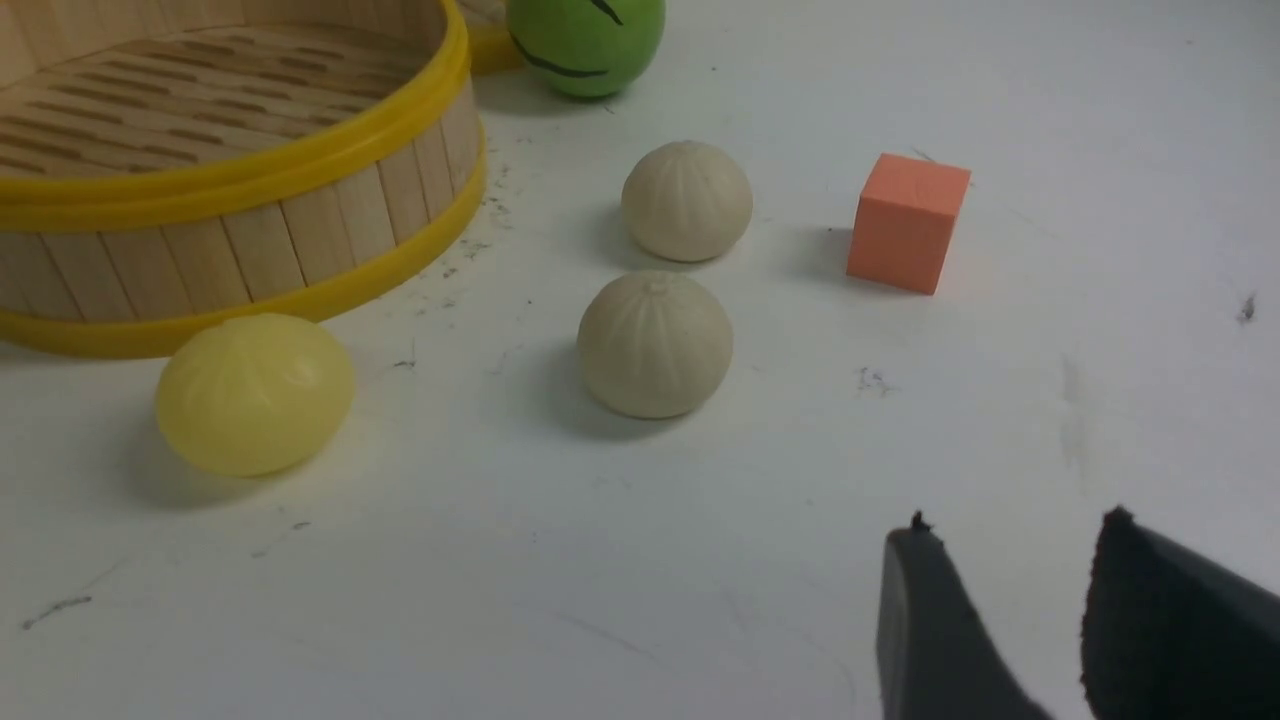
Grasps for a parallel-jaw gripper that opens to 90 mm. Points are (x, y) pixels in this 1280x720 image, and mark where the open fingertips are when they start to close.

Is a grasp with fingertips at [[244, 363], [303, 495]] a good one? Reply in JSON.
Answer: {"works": true}

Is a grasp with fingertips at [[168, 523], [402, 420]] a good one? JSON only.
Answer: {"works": false, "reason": "slips"}

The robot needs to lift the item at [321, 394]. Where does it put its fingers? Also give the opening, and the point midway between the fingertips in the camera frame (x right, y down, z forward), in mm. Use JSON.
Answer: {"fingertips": [[155, 435], [381, 399]], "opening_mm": 67, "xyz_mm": [-120, 13, 281]}

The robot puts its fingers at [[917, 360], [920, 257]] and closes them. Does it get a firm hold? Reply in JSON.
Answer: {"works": false, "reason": "finger_hits_object"}

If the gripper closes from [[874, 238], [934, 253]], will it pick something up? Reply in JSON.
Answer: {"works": false, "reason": "too_narrow"}

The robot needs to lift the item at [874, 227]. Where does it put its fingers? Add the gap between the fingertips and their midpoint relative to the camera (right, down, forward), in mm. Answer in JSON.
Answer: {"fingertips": [[832, 228], [979, 263]], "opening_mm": 57, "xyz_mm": [93, -50, 346]}

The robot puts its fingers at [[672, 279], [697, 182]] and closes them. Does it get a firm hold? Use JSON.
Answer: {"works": true}

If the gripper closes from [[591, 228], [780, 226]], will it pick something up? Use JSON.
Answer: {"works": true}

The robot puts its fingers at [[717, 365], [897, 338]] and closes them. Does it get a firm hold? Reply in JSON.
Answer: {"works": false, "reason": "finger_hits_object"}

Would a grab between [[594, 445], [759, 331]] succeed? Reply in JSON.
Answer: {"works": true}

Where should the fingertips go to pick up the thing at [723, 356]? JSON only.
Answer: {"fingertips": [[559, 388], [749, 365]]}

